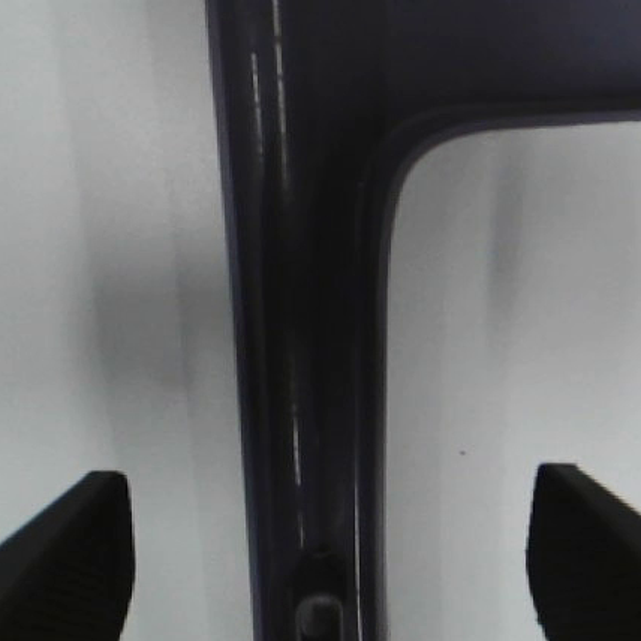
Please state the horizontal and vertical adjustment that aligns the gripper's axis with the handle at [303, 300]. Measure in inches. A rough figure will do. Answer in a sentence.
Aligning the claw with the handle at [303, 300] in the gripper frame takes 0 in left and 1 in up.
